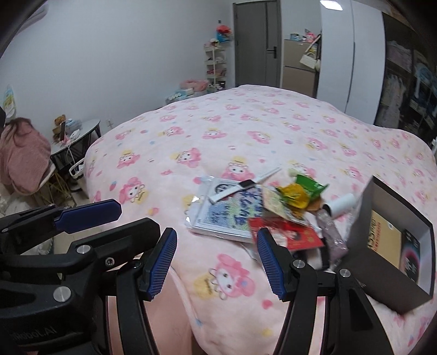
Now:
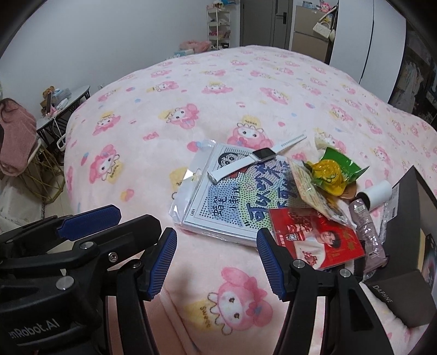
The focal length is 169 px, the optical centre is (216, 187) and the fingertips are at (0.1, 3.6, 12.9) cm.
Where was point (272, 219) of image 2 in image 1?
[250, 223]
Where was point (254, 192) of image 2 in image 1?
[239, 208]
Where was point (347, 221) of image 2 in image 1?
[306, 223]
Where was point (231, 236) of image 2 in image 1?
[224, 234]
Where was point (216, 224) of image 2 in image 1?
[214, 227]
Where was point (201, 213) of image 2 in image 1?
[204, 221]
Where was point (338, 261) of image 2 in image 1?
[298, 248]
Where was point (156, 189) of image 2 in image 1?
[174, 207]
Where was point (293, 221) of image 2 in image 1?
[264, 225]
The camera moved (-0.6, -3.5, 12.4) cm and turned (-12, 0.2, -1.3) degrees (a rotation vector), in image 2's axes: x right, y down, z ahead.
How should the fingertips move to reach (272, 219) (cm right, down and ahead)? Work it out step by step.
Same point in image 1: (250, 223)
Lens distortion: small
With the camera's turn undone = (250, 223) rotated by (12, -0.2, 1.3) degrees = (248, 188)
Shift in y = 188 - 219 = -31 px
Pixels from centre = 188 - 187 = 1 px
Depth = (focal length * move down - pixels from centre * move ahead) / shift = (169 * (-3.5) - 1 * 12.4) / (-31) = (-591.5 - 12.4) / (-31) = -603.9 / (-31) = 19.5 cm
Right of the camera ≈ 6.9 cm
Down from the camera ≈ 3.9 cm
Offset = (right, down, depth) - fingertips = (6.9, 3.9, 19.5) - (0.1, 3.6, 12.9) = (6.8, 0.3, 6.6) cm
Between the fingers? no
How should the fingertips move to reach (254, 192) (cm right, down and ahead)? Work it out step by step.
Same point in image 1: (239, 208)
Lens distortion: small
With the camera's turn undone = (239, 208) rotated by (12, -0.2, 1.3) degrees = (238, 173)
Shift in y = 173 - 192 = -19 px
Pixels from centre = 173 - 187 = -14 px
Depth = (focal length * move down - pixels from centre * move ahead) / shift = (169 * (-3.5) - (-14) * 12.4) / (-19) = (-591.5 - (-173.6)) / (-19) = -417.9 / (-19) = 22.0 cm
Right of the camera ≈ 5.1 cm
Down from the camera ≈ 0.7 cm
Offset = (right, down, depth) - fingertips = (5.1, 0.7, 22.0) - (0.1, 3.6, 12.9) = (5.0, -2.9, 9.1) cm
Between the fingers? no
